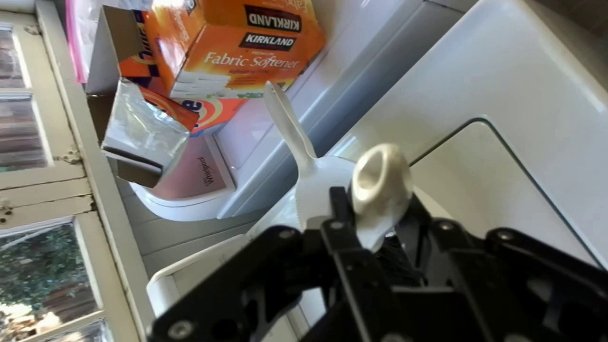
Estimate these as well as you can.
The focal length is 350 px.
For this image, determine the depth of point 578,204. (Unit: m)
0.300 metres
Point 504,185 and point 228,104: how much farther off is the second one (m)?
0.274 metres
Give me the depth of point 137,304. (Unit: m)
0.789 metres
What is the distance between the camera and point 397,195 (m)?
0.148 metres
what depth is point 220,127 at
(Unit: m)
0.707 metres
